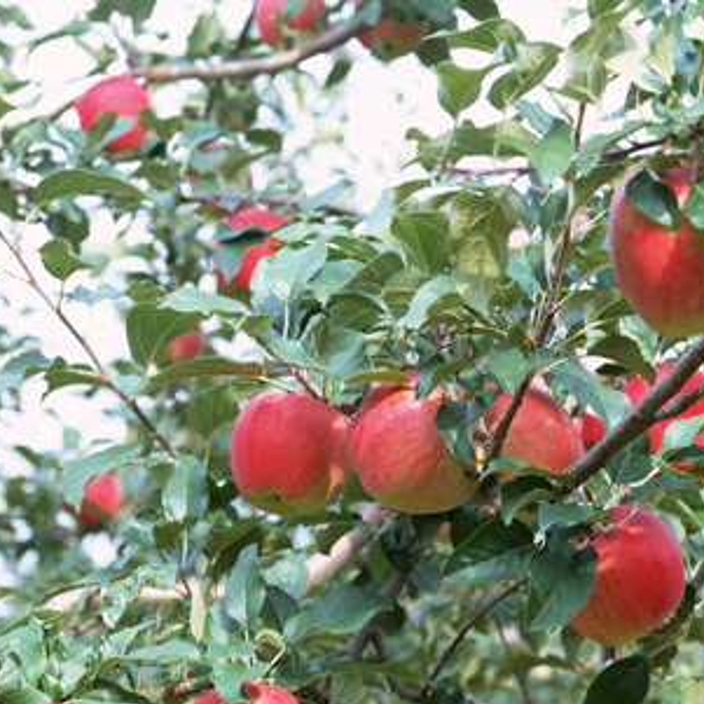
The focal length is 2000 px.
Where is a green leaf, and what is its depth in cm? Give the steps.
Position in the image: (83, 185)
Edges: (33, 188), (139, 188)
Span in the image = 139 - 33 = 106 px
Actual span ~ 7.5 cm
Depth = focal length * actual span / span in the image = 2000 * 7.5 / 106 = 141.5 cm
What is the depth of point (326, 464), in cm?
135.2
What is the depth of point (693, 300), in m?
1.138
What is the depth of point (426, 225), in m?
1.251
